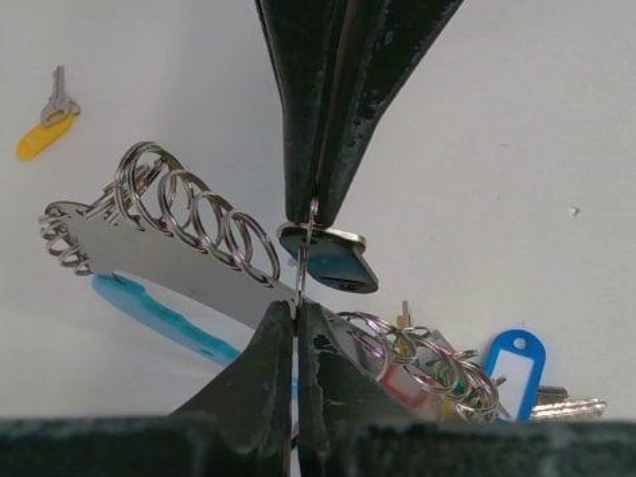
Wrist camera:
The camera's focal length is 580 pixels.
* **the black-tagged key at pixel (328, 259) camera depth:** 15.5 centimeters
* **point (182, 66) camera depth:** 37.2 centimeters
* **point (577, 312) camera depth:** 24.6 centimeters
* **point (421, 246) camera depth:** 27.8 centimeters
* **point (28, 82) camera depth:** 41.6 centimeters
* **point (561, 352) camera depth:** 24.2 centimeters
